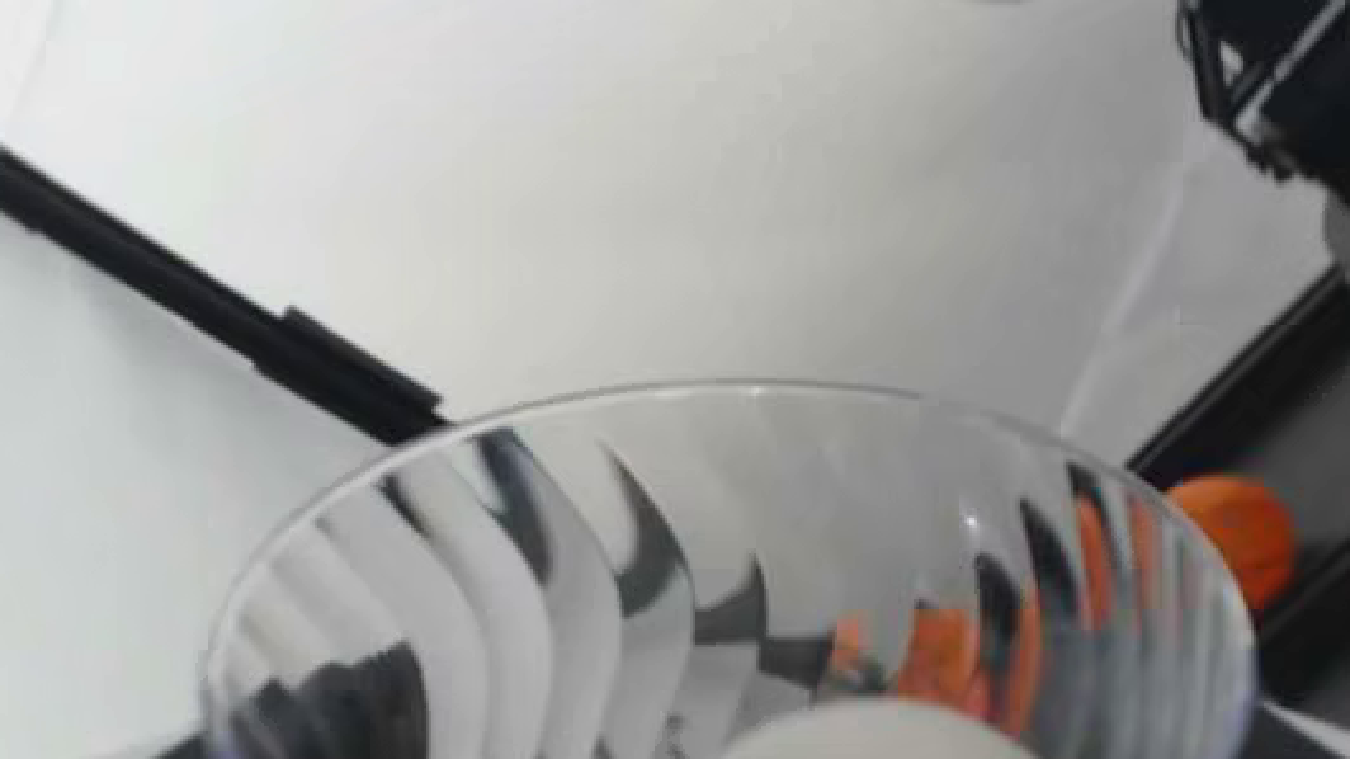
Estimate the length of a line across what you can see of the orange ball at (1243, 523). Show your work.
Actual size: about 5.5 cm
Edge pixels: (1208, 475), (1286, 582)
Apparent size = sqrt((1286 - 1208)^2 + (582 - 475)^2) = 132 px
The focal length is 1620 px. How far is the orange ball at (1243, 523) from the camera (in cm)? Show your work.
Depth = focal length * actual size / apparent size = 1620 * 5.5 / 132 = 67.5 cm
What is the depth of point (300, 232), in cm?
80.8
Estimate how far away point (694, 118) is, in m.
0.84
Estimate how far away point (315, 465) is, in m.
0.81
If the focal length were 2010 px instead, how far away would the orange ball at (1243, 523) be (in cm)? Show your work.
Depth = focal length * actual size / apparent size = 2010 * 5.5 / 132 = 83.8 cm
